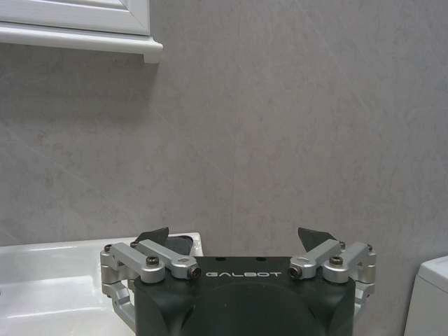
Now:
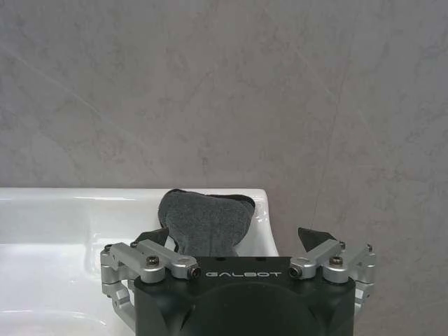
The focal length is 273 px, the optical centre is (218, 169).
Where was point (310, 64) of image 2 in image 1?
[214, 165]
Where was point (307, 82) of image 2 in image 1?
[214, 174]
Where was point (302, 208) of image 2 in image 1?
[222, 242]
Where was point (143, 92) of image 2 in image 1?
[130, 184]
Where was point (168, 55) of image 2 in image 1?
[143, 166]
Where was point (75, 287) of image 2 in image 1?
[91, 297]
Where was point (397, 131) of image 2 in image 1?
[265, 194]
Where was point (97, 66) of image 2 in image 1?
[106, 173]
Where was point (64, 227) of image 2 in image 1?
[80, 265]
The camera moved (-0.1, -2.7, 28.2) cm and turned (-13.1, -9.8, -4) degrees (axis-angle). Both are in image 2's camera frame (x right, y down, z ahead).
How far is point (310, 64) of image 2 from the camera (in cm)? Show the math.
In image 1: (214, 165)
Lens distortion: small
With the camera's turn undone = (214, 165) rotated by (13.1, 9.8, 4) degrees = (264, 102)
Disparity in x = 264 - 310 = -46 px
Pixels from centre = 264 - 218 = 46 px
Depth = (focal length × move right - pixels from centre × move ahead) / disparity = (273 × (-0.1) - 46 × 28.2) / (-46) = (-27.3 - 1297.2) / (-46) = -1324.5 / (-46) = 28.8 cm
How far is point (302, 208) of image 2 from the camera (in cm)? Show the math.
In image 1: (222, 242)
Lens distortion: small
With the camera's turn undone = (222, 242) rotated by (13.1, 9.8, 4) degrees = (266, 180)
Disparity in x = 266 - 302 = -36 px
Pixels from centre = 266 - 218 = 48 px
Depth = (focal length × move right - pixels from centre × move ahead) / disparity = (273 × (-0.1) - 48 × 28.2) / (-36) = (-27.3 - 1353.6) / (-36) = -1380.9 / (-36) = 38.4 cm
